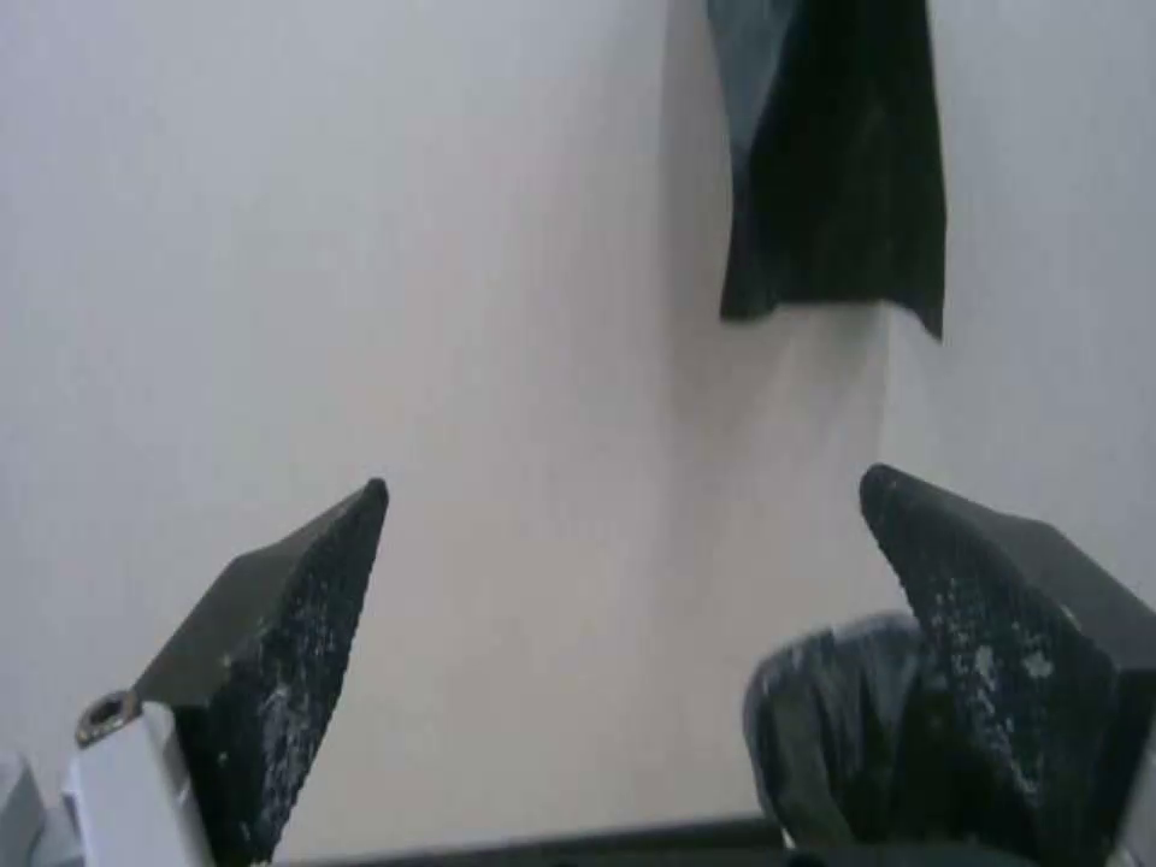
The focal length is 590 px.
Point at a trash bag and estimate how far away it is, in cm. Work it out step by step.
Location: (829, 82)
Edge pixels: (733, 172), (941, 163)
Size in pixels = √((941 − 733)² + (172 − 163)²) = 208 px
True size ≈ 12.6 cm
Depth = focal length × true size / size in pixels = 590 × 12.6 / 208 = 35.7 cm
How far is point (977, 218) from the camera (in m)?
0.42
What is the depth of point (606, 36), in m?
0.38
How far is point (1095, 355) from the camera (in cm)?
44.8
